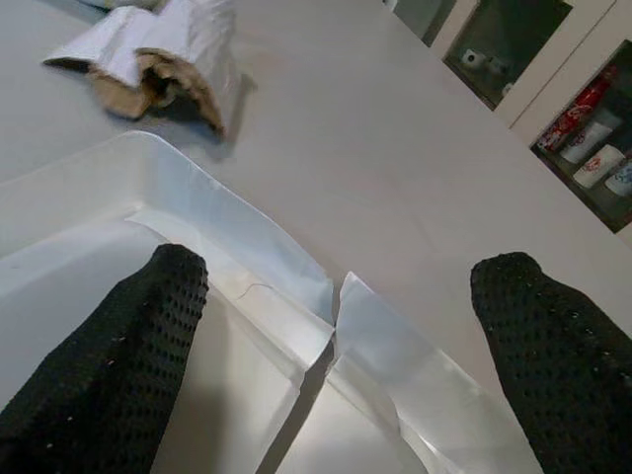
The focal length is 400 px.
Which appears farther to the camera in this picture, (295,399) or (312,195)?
(312,195)

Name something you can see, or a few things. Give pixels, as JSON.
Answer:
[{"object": "clear plastic tray", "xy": [259, 292]}]

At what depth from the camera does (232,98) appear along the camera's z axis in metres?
0.215

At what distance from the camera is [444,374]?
117 mm

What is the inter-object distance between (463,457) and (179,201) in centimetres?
12.4

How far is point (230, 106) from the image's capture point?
207mm

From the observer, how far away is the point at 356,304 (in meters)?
0.126

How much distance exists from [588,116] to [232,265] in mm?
918

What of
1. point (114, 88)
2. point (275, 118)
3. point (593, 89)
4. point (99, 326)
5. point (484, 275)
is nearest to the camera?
point (99, 326)

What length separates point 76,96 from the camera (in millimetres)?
184

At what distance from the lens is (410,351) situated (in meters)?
0.119

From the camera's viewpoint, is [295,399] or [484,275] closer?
[484,275]

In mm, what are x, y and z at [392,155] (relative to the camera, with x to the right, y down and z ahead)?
(51, -51, 267)

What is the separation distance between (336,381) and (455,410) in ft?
0.119

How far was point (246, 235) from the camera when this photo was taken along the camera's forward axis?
0.458 feet

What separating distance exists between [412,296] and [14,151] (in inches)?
6.55

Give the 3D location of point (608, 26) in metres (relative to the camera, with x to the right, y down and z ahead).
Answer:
(0.537, -0.378, 0.729)

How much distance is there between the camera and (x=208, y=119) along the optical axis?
19.1 centimetres
